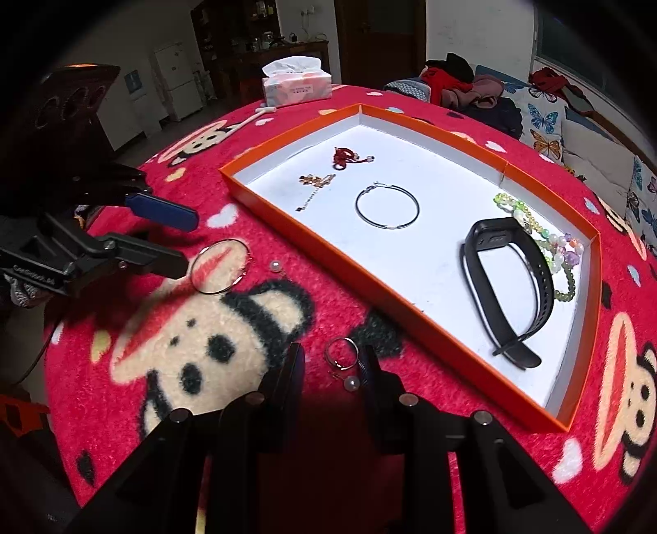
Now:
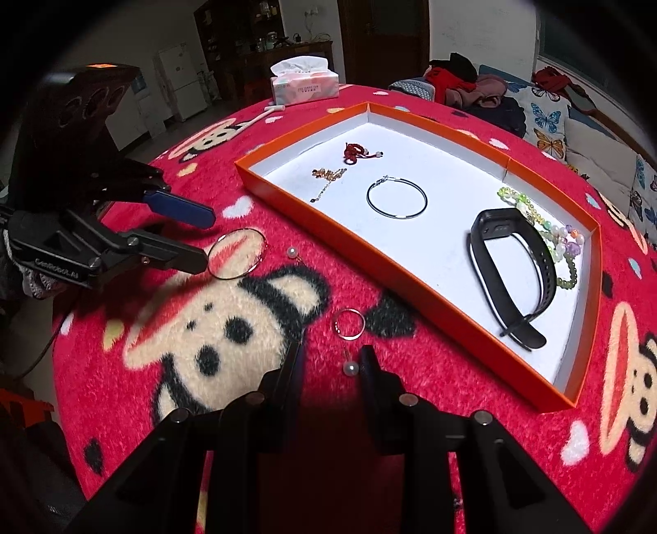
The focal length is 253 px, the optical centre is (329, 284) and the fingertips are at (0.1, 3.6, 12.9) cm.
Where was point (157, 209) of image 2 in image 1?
[139, 212]
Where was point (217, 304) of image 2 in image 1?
[199, 320]
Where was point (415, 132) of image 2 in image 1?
[408, 134]
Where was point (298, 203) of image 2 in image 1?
[281, 214]
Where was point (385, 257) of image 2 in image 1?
[370, 276]
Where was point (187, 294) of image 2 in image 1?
[170, 307]
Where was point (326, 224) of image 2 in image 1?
[310, 237]
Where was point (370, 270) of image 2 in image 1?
[356, 286]
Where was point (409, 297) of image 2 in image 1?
[396, 316]
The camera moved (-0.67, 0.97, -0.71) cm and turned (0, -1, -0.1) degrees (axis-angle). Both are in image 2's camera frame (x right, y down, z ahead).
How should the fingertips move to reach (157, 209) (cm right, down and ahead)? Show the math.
Same point in image 1: (139, 212)
Lens distortion: too large to triangulate
Estimated depth ≈ 15.3 cm
Right of the camera ≈ -13.0 cm
Down from the camera ≈ -5.6 cm
Offset = (right, down, depth) - fingertips = (-13.0, -5.6, 15.3) - (0.1, 3.6, 12.9) = (-13.1, -9.2, 2.4) cm
Between the fingers? no
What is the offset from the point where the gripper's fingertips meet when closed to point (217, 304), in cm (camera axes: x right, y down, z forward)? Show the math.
Same point in image 1: (199, 320)
Lens distortion: too large to triangulate
Estimated depth ≈ 15.5 cm
Right of the camera ≈ -7.4 cm
Down from the camera ≈ 1.3 cm
Offset = (right, down, depth) - fingertips = (-7.4, 1.3, 15.5) - (0.1, 3.6, 12.9) = (-7.5, -2.3, 2.6) cm
Between the fingers? no
